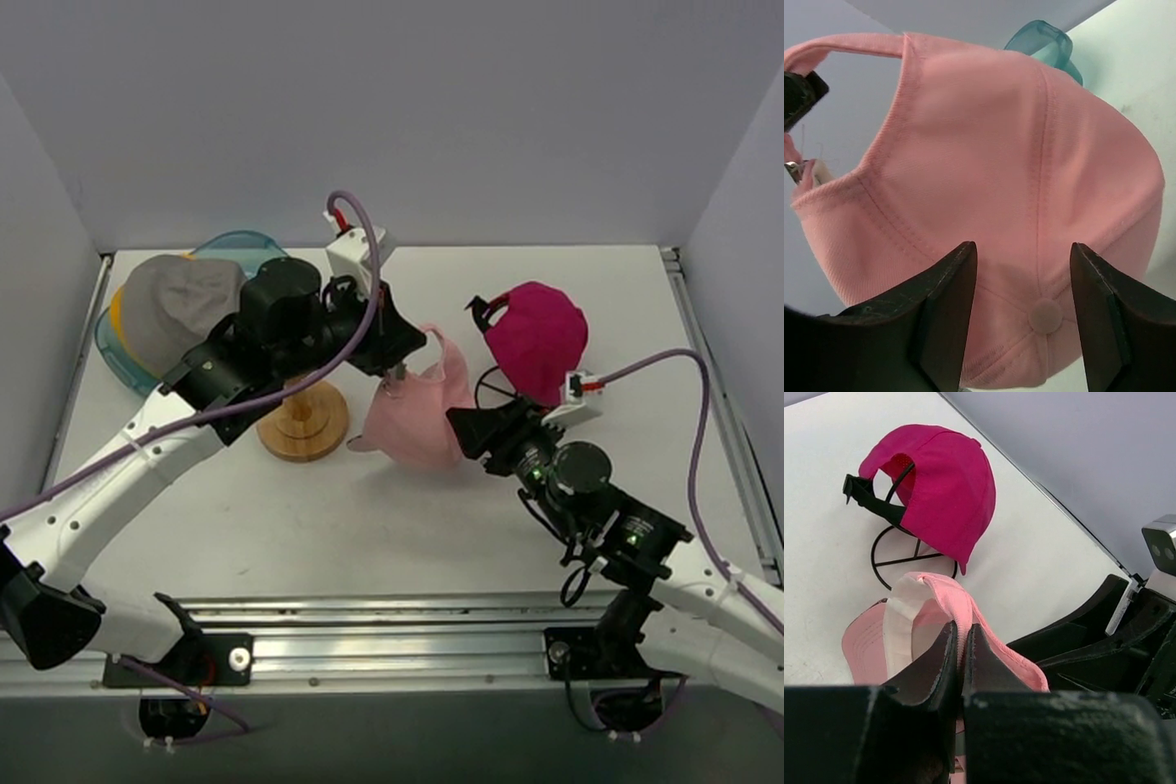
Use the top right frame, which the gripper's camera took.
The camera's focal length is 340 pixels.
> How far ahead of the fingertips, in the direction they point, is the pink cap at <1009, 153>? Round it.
4cm
